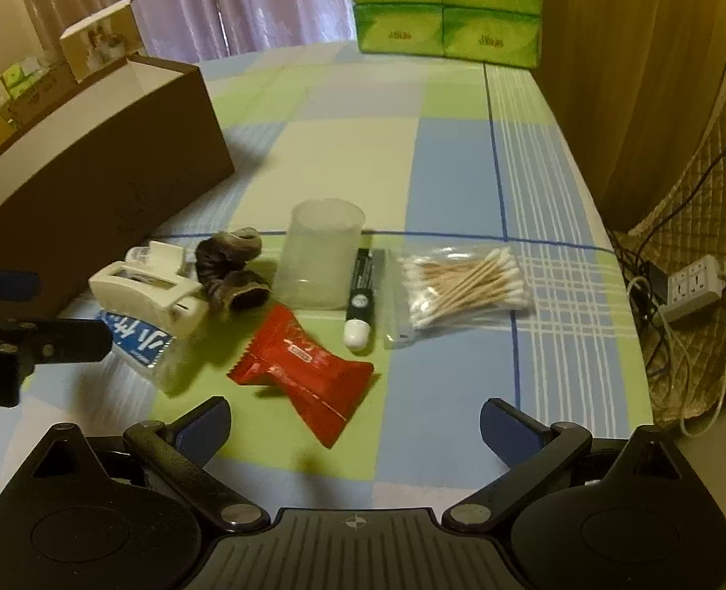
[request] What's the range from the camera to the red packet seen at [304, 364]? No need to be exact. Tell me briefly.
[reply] Estimated at 20 cm.
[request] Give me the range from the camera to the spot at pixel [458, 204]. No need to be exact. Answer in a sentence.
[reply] It's 30 cm away.
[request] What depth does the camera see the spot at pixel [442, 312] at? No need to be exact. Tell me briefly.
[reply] Depth: 23 cm.
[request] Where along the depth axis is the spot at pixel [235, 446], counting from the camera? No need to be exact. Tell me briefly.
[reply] Roughly 21 cm from the viewpoint.
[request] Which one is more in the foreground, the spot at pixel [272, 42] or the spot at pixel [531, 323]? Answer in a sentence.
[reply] The spot at pixel [531, 323] is in front.
